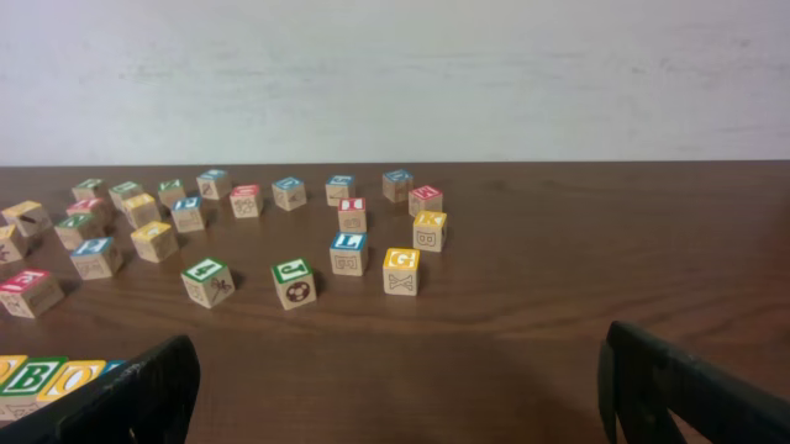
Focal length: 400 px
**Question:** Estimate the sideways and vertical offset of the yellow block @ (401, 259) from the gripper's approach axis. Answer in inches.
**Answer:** Right: 0.3 in and down: 4.3 in

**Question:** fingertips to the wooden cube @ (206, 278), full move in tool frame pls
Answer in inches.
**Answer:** Left: 6.3 in, down: 4.6 in and forward: 8.7 in

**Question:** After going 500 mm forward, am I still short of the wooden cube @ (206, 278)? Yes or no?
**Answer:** No

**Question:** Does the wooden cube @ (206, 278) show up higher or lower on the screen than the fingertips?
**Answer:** Higher

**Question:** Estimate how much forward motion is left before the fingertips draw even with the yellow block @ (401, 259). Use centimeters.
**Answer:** 23.8 cm

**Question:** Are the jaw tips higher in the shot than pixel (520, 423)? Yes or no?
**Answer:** Yes

